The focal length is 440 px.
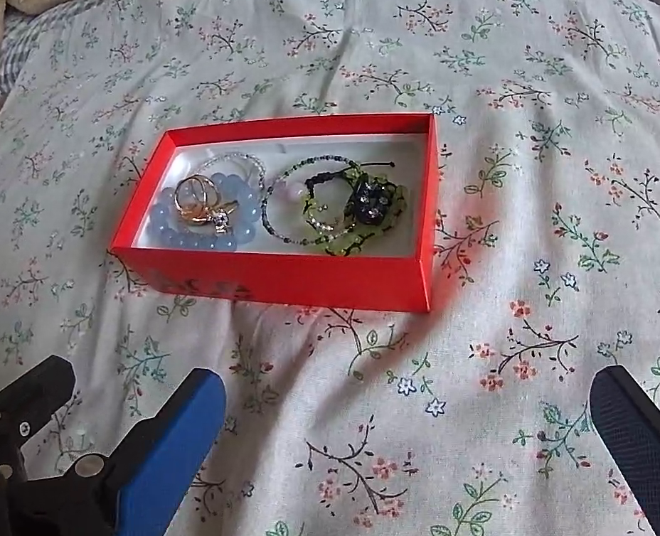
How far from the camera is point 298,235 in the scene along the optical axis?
0.739ft

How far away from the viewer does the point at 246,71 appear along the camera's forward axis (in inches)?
15.66

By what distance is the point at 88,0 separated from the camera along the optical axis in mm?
521

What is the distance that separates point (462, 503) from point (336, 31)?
408 mm

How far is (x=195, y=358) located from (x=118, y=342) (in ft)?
0.199

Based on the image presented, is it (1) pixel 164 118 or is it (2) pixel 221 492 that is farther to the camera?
(1) pixel 164 118

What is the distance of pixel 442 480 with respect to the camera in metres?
0.186

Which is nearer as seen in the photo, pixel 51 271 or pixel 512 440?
pixel 512 440

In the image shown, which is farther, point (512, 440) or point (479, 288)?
point (479, 288)

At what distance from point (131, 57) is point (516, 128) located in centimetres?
46.6

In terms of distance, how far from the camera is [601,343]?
0.202m

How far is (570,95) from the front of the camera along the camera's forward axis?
0.290 metres

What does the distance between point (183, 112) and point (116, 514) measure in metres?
0.362

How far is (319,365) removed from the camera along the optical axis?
0.729 ft

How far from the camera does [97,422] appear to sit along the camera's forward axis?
0.239 m

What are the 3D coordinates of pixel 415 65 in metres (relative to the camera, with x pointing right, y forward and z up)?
(0.069, 0.344, 0.175)

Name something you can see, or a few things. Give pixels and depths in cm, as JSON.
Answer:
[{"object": "black ornament", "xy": [372, 197], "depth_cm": 21.5}]

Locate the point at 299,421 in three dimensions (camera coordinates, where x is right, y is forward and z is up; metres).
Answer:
(-0.017, 0.212, -0.077)
